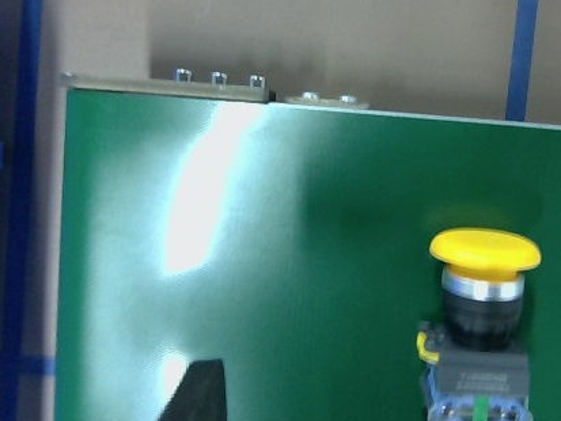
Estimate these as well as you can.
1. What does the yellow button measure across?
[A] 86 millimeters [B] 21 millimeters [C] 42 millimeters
[B] 21 millimeters
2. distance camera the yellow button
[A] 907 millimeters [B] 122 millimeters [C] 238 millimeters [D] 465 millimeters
[C] 238 millimeters
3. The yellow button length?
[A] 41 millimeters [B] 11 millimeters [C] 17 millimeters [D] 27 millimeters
[A] 41 millimeters
